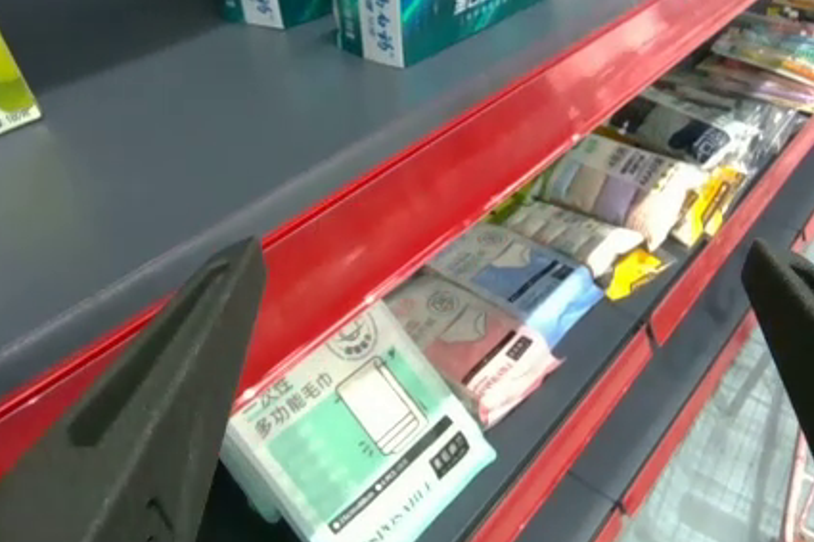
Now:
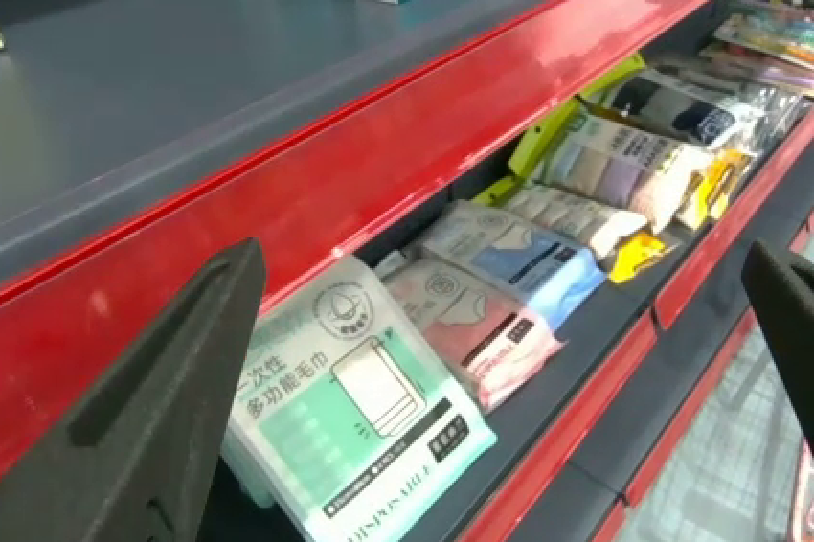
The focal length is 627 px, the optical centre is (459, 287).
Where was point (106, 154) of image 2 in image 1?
[143, 235]
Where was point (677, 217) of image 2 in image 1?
[672, 234]
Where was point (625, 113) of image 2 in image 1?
[622, 132]
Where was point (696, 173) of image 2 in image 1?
[691, 191]
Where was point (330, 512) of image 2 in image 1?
[335, 528]
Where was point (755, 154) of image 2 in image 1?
[749, 171]
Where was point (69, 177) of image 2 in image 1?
[113, 259]
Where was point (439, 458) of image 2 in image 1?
[440, 475]
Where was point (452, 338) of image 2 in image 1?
[453, 355]
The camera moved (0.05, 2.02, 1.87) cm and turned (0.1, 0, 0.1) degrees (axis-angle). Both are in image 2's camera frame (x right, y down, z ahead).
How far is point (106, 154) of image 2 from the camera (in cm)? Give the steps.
In image 1: (143, 235)
Lens distortion: small
With the camera's turn undone = (143, 235) rotated by (-0.1, 0, -0.1) degrees = (143, 237)
Parallax in y = 237 − 154 = 83 px
Pixels from centre = 237 − 287 = -50 px
Depth = (focal length × move down − pixels from centre × move ahead) ÷ parallax = (627 × 2.02 − (-50) × 1.87) ÷ 83 = (1266.54 − (-93.5)) ÷ 83 = 1360.04 ÷ 83 = 16.4 cm
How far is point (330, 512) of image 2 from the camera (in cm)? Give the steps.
In image 1: (335, 528)
Lens distortion: small
With the camera's turn undone = (335, 528) rotated by (-0.1, 0, -0.1) degrees = (335, 529)
Parallax in y = 529 − 512 = 17 px
Pixels from centre = 529 − 287 = 242 px
Depth = (focal length × move down − pixels from centre × move ahead) ÷ parallax = (627 × 2.02 − 242 × 1.87) ÷ 17 = (1266.54 − 452.54) ÷ 17 = 814 ÷ 17 = 47.9 cm
